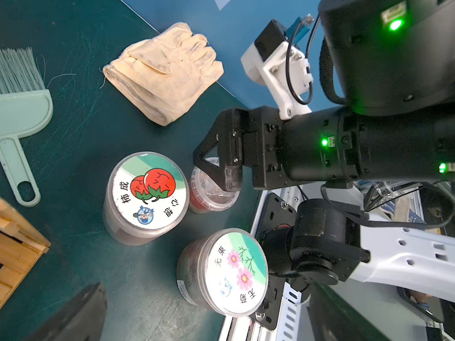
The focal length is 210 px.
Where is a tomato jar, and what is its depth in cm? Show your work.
Position in the image: (148, 193)
Endpoints: (106, 192), (187, 207)
Size in pixels = √((187 − 106)² + (207 − 192)²) = 82 px
Real size ≈ 8.0 cm
Distance from the camera = focal length × real size / size in pixels = 210 × 8.0 / 82 = 20.5 cm
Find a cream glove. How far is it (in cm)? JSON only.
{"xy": [167, 68], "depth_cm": 38.1}
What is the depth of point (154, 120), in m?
0.34
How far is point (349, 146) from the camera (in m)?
0.15
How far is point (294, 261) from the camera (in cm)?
28.7
